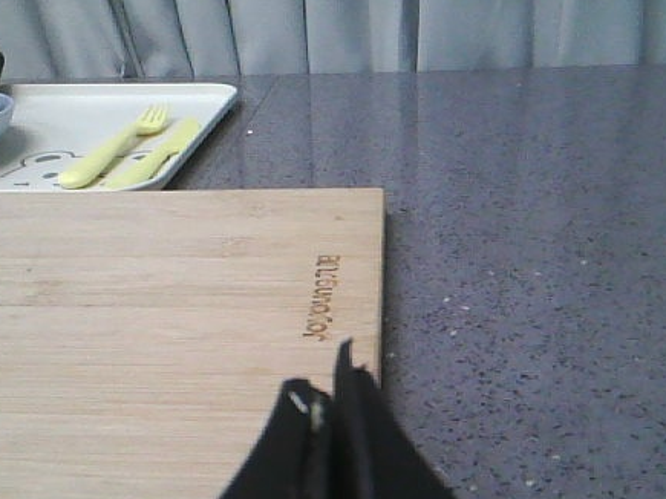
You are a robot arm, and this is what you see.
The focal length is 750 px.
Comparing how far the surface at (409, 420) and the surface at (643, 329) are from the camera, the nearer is the surface at (409, 420).
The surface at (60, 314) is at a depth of 11.8 inches.
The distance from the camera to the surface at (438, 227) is 15.9 inches.
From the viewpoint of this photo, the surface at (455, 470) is 9.3 inches away.
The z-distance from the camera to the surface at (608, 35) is 28.2 inches.
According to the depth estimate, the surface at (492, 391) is 10.7 inches from the camera.
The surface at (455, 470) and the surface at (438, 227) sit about 7.3 inches from each other.
